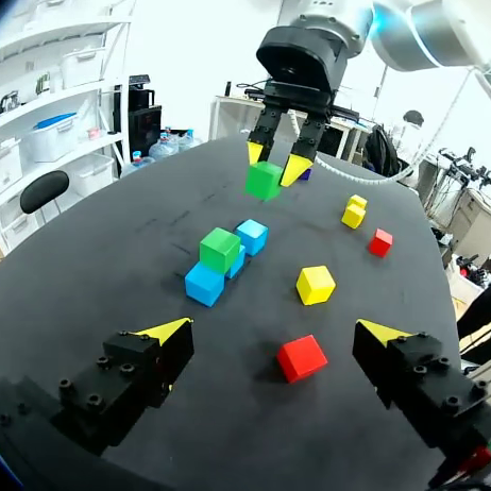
object width the yellow cube @ 316,284 (cm) ... 4.2
shallower of the red cube @ 301,357 and the green cube @ 218,249 ... red cube
depth to the yellow cube @ 316,284 (cm) ... 23.1
